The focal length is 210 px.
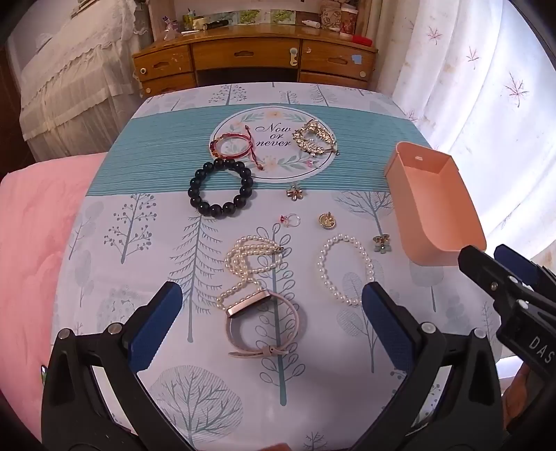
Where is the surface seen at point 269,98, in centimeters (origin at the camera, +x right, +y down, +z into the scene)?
(-0.6, -25.2, 40.2)

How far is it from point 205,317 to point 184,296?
0.03m

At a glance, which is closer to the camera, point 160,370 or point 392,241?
point 160,370

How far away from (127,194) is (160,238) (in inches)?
4.25

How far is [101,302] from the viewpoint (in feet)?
0.59

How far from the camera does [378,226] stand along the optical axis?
0.785 ft

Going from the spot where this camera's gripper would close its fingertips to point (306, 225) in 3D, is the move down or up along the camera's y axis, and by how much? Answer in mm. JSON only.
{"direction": "up", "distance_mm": 26}

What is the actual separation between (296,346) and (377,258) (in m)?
0.13

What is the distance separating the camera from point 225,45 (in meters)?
0.70

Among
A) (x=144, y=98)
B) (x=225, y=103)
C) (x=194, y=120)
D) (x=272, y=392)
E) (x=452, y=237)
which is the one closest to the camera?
(x=272, y=392)

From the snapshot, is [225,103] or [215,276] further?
[225,103]

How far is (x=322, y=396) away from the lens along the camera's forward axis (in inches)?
5.59

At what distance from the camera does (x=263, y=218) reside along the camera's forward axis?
24.4 cm

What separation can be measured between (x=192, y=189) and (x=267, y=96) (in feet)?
0.94

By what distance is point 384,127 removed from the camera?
362mm

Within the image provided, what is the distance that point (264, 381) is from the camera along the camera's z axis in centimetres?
15.2

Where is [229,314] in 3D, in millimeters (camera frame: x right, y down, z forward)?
(-36, 83, 167)

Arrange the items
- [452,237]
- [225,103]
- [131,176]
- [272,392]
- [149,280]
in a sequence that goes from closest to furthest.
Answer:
[272,392], [149,280], [452,237], [131,176], [225,103]

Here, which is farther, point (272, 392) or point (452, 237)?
point (452, 237)

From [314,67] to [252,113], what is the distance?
675 millimetres

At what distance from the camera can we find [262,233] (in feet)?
0.77

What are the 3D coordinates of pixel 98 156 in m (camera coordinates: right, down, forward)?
(-0.576, -0.204, 0.508)

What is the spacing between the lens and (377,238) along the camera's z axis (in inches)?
8.78

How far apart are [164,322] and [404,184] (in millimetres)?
277

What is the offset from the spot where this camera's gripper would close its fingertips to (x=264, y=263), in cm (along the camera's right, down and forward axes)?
(-0.7, 1.2, 8.5)

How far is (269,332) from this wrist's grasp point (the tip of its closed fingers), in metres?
0.09

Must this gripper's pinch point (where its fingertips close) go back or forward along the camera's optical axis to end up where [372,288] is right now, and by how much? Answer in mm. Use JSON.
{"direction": "back", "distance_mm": 33}
